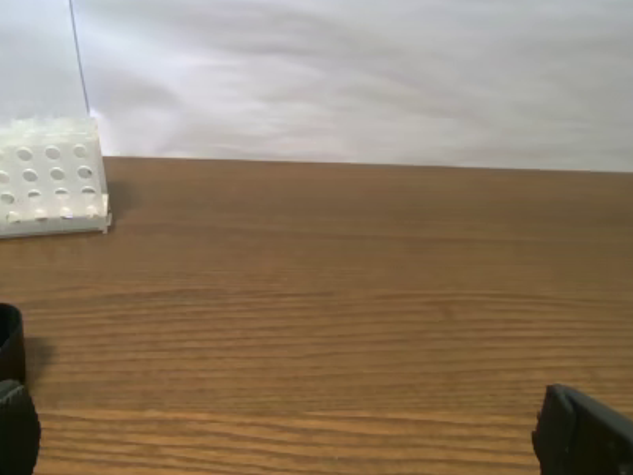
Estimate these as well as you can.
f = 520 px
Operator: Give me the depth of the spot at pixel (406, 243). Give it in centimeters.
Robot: 48.8 cm
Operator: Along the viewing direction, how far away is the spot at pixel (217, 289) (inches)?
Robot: 16.0 in
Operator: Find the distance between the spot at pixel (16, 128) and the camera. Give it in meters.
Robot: 0.428 m
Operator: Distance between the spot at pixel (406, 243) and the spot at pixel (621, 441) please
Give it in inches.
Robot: 16.2 in
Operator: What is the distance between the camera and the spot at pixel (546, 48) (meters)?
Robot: 0.583 m
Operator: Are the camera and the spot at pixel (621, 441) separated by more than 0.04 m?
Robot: yes
